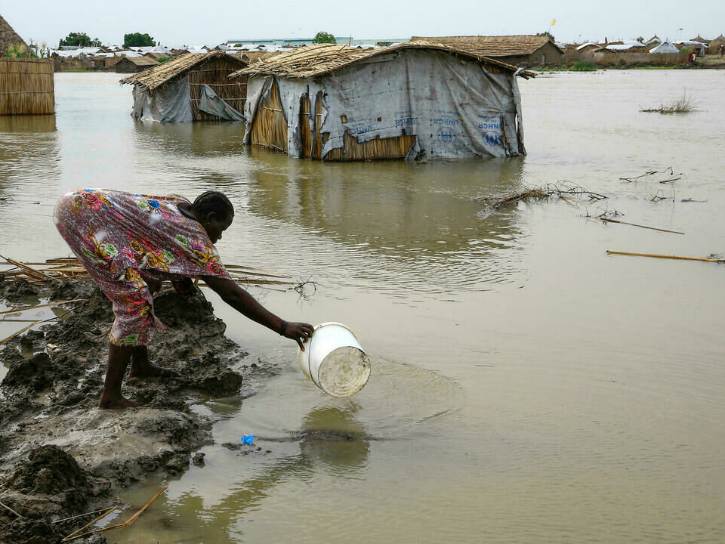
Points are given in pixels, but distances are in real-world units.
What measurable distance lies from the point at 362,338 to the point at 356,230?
2.99 m

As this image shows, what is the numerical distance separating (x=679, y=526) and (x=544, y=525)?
48 cm

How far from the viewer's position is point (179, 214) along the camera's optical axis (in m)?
3.17

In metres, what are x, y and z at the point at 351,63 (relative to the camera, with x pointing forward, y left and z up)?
(11.32, 0.16, 3.08)

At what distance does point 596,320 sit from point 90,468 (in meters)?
3.25

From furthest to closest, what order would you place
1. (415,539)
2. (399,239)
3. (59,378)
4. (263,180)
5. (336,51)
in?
(336,51), (263,180), (399,239), (59,378), (415,539)

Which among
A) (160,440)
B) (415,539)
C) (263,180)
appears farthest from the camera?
(263,180)

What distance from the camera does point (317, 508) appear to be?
9.45ft

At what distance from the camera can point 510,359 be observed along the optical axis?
14.1 feet

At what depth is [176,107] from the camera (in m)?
20.7

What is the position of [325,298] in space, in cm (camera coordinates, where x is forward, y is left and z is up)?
(531, 26, -18)

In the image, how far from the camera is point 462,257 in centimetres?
651

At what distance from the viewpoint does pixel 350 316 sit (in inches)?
194

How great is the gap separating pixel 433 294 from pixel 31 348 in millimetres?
2625

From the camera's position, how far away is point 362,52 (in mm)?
11900

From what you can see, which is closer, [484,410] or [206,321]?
[484,410]

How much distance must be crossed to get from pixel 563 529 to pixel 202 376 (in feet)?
6.40

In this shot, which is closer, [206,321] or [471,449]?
[471,449]

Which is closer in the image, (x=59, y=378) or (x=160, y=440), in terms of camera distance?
(x=160, y=440)

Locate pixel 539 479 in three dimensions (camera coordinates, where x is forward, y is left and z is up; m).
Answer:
(3.08, -0.71, -0.84)

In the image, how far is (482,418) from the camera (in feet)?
11.8

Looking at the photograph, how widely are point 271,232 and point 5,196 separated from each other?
137 inches

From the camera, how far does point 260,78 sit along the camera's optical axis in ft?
47.3
